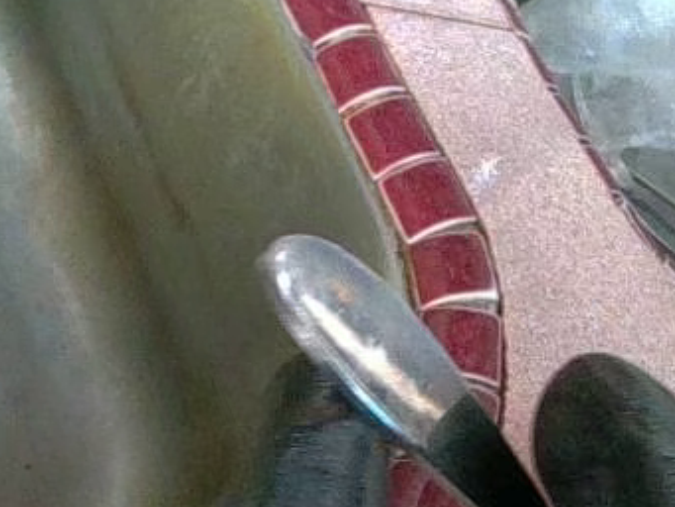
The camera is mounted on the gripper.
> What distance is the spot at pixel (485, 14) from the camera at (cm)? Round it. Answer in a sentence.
From the lens, the spot at pixel (485, 14) is about 25 centimeters away.
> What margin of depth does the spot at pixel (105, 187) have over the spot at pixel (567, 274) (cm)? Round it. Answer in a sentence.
The offset in depth of the spot at pixel (105, 187) relative to the spot at pixel (567, 274) is 8 centimeters.
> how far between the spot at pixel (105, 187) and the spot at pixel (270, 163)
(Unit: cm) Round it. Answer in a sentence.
Going straight from the spot at pixel (105, 187) to the spot at pixel (270, 163) covers 9 centimeters.
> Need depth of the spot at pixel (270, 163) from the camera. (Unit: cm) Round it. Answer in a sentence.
Relative to the camera, the spot at pixel (270, 163) sits at a depth of 21 centimeters.
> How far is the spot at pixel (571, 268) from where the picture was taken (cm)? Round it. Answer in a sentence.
By my estimate, the spot at pixel (571, 268) is 20 centimeters from the camera.
